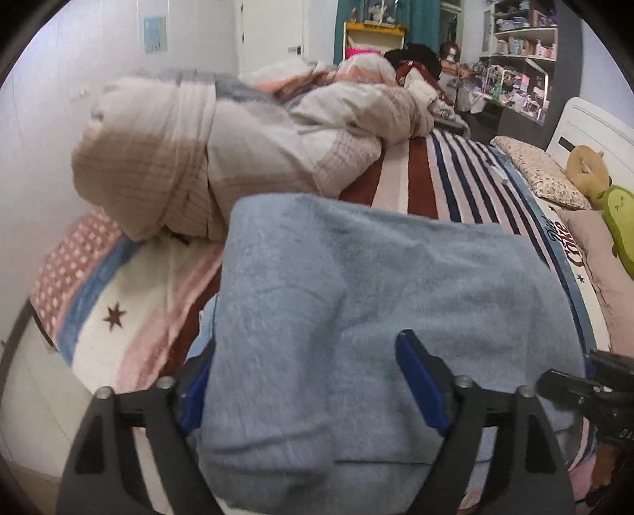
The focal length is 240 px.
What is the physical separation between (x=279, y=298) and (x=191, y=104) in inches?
12.89

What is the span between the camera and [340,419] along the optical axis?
105mm

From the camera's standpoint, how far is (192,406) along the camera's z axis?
0.203ft

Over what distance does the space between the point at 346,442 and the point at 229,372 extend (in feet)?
0.241

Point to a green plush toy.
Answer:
[618, 221]

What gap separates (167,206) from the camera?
0.285m

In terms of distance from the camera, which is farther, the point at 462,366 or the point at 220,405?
the point at 462,366

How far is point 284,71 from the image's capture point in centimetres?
45.2

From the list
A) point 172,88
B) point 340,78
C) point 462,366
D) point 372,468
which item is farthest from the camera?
point 340,78

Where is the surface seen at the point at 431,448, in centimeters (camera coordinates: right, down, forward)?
(6.4, 10.0, 9.3)

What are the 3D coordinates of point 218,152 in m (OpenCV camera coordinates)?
(-0.133, -0.157, 0.290)

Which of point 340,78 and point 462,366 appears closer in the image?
point 462,366

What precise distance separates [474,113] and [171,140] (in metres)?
2.024

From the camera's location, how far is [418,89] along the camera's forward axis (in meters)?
1.348

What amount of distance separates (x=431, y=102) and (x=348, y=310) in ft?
6.445

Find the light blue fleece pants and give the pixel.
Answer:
[377, 300]

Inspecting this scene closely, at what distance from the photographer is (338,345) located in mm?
134

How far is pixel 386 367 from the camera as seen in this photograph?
0.410ft

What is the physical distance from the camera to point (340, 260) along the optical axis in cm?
15.3
